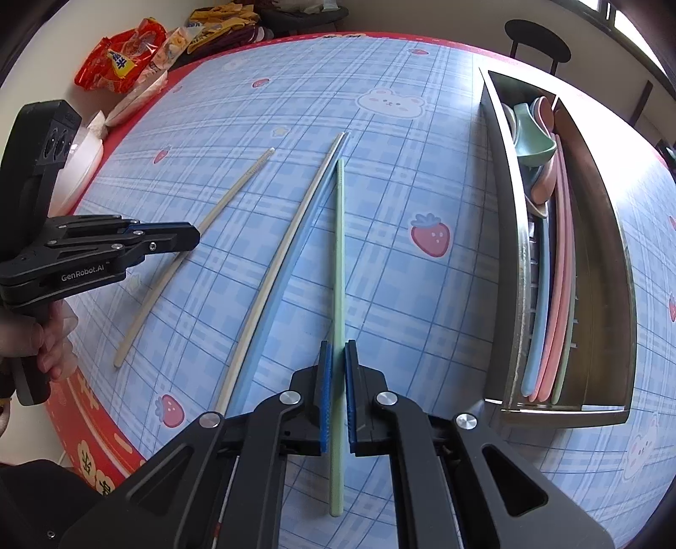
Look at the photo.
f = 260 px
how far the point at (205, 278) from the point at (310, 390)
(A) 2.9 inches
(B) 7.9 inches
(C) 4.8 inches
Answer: C
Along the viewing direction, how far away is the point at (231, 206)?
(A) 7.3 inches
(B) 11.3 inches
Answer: A
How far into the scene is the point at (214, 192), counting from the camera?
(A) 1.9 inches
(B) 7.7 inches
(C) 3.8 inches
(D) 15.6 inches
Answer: B
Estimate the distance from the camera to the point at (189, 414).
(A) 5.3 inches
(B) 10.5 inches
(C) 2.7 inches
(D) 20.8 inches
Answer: A
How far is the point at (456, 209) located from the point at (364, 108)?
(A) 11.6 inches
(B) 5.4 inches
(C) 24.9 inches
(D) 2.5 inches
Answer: B
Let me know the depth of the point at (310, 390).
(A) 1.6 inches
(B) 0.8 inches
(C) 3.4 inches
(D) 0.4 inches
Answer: C
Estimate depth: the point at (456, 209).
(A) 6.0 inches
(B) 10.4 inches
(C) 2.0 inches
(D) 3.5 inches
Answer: A
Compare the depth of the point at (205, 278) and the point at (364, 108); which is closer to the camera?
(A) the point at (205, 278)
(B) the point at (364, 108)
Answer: A
